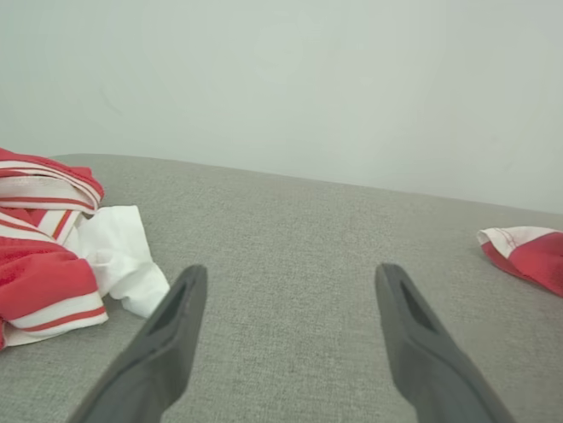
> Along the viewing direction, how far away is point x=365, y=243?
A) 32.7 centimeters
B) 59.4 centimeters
A) 32.7 centimeters
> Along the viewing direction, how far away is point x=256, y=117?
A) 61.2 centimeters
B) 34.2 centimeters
A) 61.2 centimeters
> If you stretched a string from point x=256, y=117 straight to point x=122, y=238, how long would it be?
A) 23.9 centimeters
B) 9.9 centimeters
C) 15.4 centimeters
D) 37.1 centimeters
D) 37.1 centimeters
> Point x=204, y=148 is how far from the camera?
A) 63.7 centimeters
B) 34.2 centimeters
A) 63.7 centimeters
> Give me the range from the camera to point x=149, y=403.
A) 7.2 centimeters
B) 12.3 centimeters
A) 7.2 centimeters
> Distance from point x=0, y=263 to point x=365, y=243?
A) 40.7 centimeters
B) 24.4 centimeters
B) 24.4 centimeters
